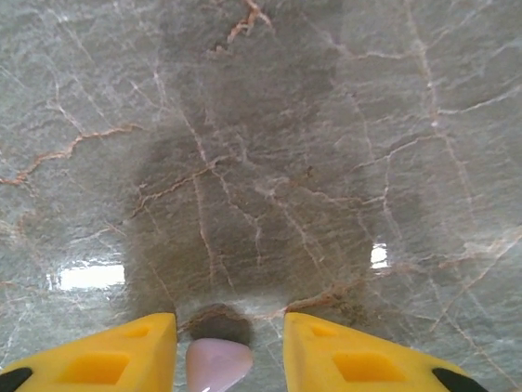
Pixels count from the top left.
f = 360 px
fingertip-to-lilac earbud @ [217, 367] lateral offset: left 3 millimetres
